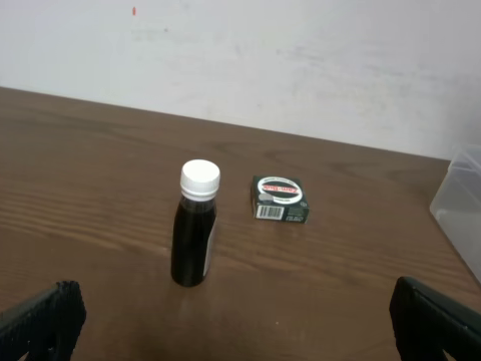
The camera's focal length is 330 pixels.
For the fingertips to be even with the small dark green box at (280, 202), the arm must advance 26 centimetres.
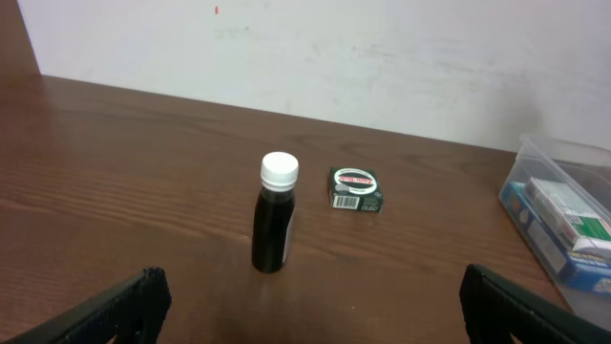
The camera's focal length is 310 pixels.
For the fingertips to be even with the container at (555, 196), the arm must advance 24 centimetres.
